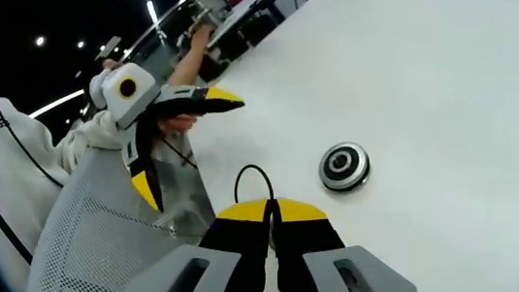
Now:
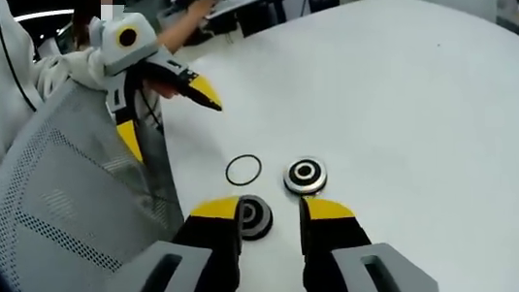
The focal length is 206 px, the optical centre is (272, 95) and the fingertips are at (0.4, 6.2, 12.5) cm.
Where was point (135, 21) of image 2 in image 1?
[129, 71]
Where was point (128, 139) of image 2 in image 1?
[142, 189]
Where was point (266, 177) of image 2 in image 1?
[303, 178]
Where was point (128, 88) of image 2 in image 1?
[140, 138]
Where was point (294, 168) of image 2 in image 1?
[328, 161]
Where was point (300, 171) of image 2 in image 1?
[335, 163]
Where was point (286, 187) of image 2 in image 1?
[325, 185]
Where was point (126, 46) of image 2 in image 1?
[129, 96]
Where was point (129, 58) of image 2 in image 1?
[136, 107]
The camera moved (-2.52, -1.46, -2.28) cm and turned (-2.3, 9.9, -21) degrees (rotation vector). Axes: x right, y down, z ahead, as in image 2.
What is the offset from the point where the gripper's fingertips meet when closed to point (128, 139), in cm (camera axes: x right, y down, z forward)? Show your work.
In image 1: (142, 189)
Lens distortion: too large to triangulate
Estimated depth ≈ 16.2 cm
Right of the camera ≈ -14.1 cm
Down from the camera ≈ 4.3 cm
From the fingertips = (right, down, depth) - fingertips = (-14.1, 4.3, 16.2) - (0.4, 6.2, 12.5) = (-14.5, -1.9, 3.7) cm
Would closing now pinch that exact spot? no
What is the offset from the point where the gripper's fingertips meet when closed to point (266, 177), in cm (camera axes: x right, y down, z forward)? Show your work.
In image 1: (303, 178)
Lens distortion: small
Corrected for the turn = (303, 178) rotated by (2.3, -9.9, 21) degrees = (238, 168)
Shift in x = 238 - 266 = -28 px
Pixels from centre = 238 - 272 = -34 px
Depth = (focal length · move right - pixels from centre · move ahead) / shift = (206 · (-2.52) - (-34) · (-2.28)) / (-28) = (-519.12 - 77.52) / (-28) = -596.64 / (-28) = 21.3 cm
Right of the camera ≈ -0.7 cm
Down from the camera ≈ 9.0 cm
From the fingertips = (right, down, depth) - fingertips = (-0.7, 9.0, 21.3) - (0.4, 6.2, 12.5) = (-1.1, 2.8, 8.8) cm
Would closing now pinch that exact spot? no
